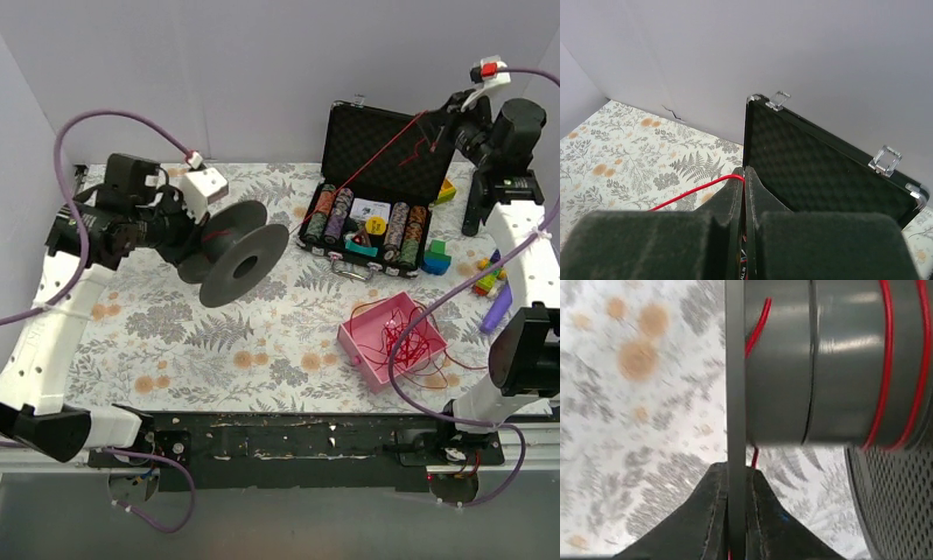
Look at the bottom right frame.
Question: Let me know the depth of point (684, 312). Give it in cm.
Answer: 44.9 centimeters, roughly.

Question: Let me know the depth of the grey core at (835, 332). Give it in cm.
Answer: 17.9 centimeters, roughly.

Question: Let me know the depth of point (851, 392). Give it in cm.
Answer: 18.5 centimeters, roughly.

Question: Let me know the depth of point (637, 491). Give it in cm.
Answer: 46.2 centimeters, roughly.

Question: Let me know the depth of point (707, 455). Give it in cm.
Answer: 45.5 centimeters, roughly.

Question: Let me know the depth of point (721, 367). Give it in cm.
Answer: 44.9 centimeters, roughly.

